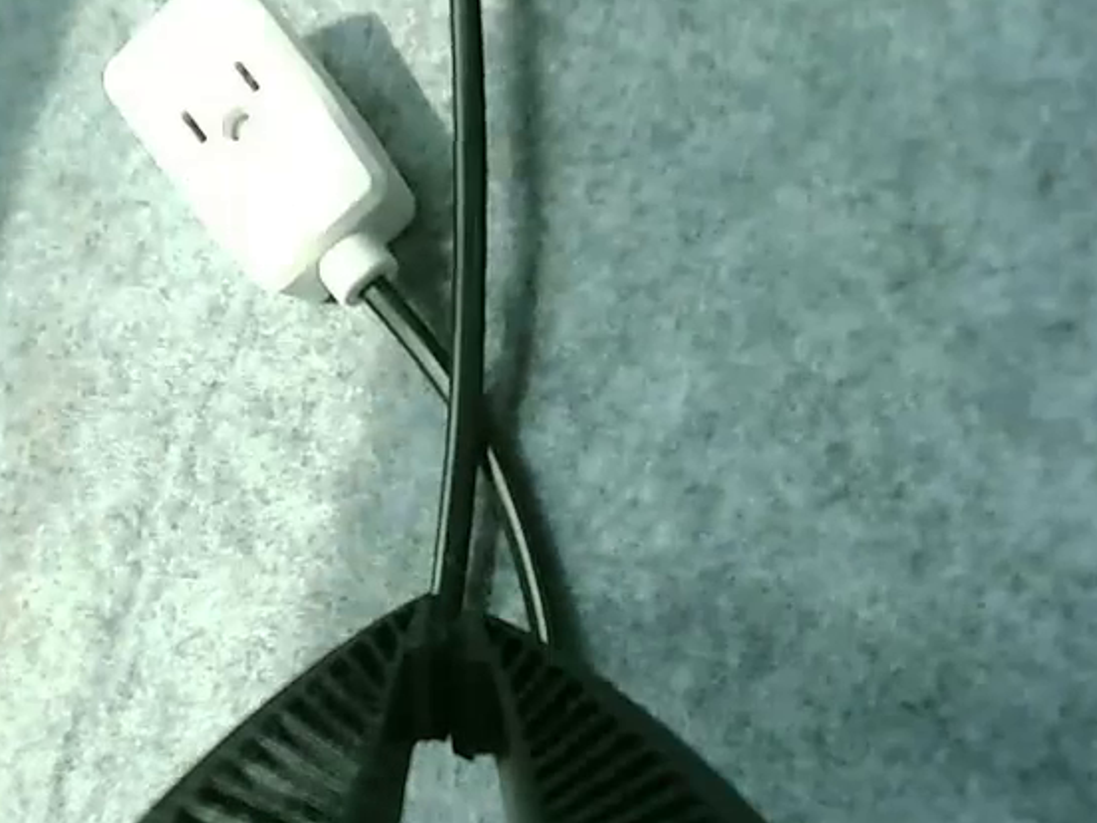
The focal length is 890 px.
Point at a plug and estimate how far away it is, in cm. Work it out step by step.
Position in the image: (251, 130)
Edge pixels: (190, 203), (338, 90)
Span in pixels = √((338 − 190)² + (203 − 90)²) = 186 px
Real span ≈ 3.1 cm
Distance = focal length × real span ÷ span in pixels = 890 × 3.1 ÷ 186 = 14.8 cm
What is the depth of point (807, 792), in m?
0.127
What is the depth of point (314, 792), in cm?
8.8
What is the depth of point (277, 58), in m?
0.145
